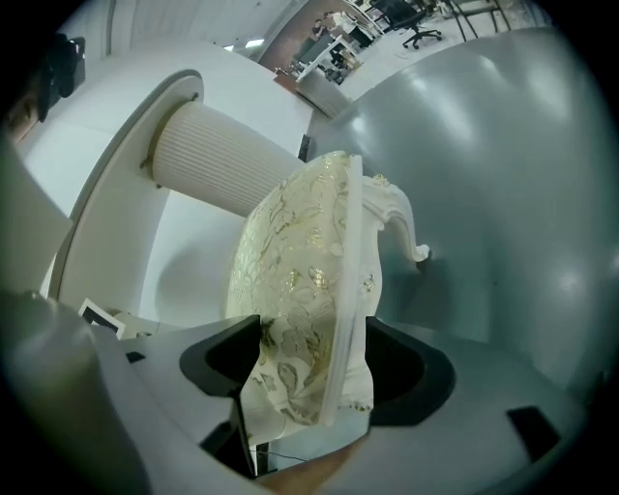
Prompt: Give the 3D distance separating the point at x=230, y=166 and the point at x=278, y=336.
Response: The segment joining the point at x=230, y=166 and the point at x=278, y=336 has a length of 15.4 inches.

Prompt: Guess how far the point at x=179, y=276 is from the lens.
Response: Seen from the camera, the point at x=179, y=276 lies at a depth of 23.6 inches.

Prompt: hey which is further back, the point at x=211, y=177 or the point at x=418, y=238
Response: Of the point at x=211, y=177 and the point at x=418, y=238, the more distant from the viewpoint is the point at x=418, y=238.

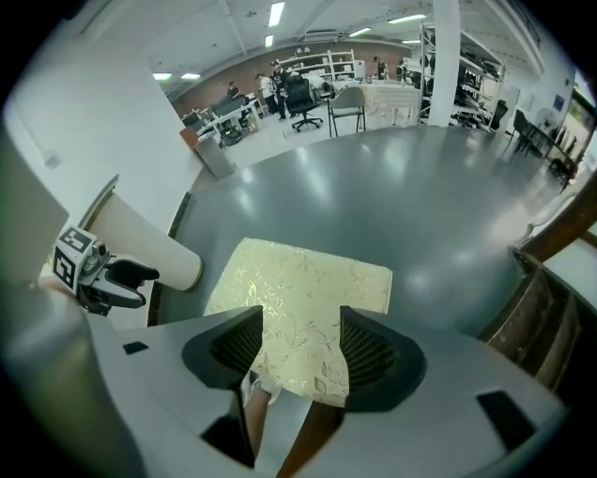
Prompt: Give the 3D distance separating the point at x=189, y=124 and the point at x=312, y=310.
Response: The segment joining the point at x=189, y=124 and the point at x=312, y=310 has a length of 182.1 inches.

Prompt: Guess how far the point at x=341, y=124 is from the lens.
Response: Seen from the camera, the point at x=341, y=124 lies at a depth of 79.2 inches.

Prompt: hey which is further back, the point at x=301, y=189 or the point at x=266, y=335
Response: Of the point at x=301, y=189 and the point at x=266, y=335, the more distant from the viewpoint is the point at x=301, y=189.

